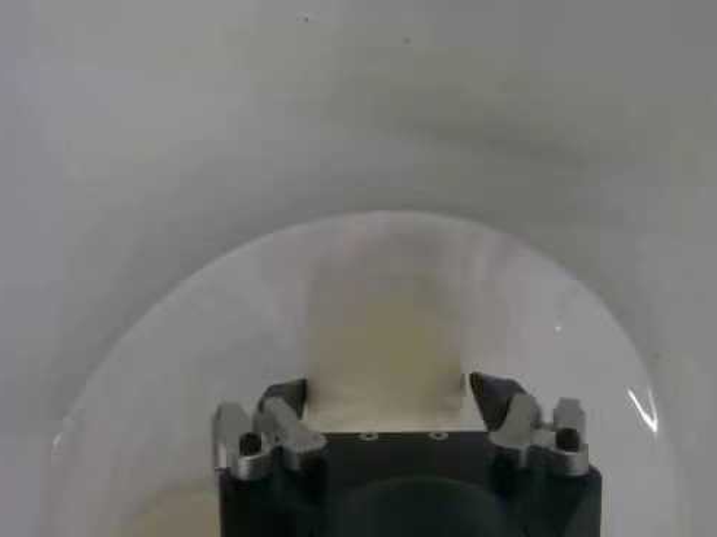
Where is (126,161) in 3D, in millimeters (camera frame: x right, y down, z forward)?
(-107, -49, 224)

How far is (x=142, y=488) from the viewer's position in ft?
0.725

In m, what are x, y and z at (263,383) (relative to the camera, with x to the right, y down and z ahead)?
(-0.046, 0.055, 0.232)

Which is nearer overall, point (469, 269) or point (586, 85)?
point (469, 269)

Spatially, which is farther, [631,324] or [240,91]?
[631,324]

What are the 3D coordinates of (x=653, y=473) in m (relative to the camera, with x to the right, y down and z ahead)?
(0.168, 0.117, 0.266)

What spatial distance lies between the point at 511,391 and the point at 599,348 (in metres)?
0.087

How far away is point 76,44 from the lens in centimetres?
21.9

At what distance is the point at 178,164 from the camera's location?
0.749 ft

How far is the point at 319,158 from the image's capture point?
9.46 inches

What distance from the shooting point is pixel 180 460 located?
22.5 centimetres

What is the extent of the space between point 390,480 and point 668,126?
265mm

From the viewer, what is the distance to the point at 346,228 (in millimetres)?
227

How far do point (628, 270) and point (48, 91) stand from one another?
311 mm

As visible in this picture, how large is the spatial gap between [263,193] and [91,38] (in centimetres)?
10.2

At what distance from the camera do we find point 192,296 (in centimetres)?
21.8

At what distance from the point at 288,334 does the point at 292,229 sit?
0.166ft

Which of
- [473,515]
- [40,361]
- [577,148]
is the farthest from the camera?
[577,148]

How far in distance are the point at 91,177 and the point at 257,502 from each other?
0.166 meters

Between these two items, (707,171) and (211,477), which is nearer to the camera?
(211,477)

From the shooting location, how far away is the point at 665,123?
10.88 inches

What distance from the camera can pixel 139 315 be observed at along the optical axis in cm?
22.6

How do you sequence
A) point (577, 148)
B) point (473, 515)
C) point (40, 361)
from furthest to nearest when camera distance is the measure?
1. point (577, 148)
2. point (40, 361)
3. point (473, 515)
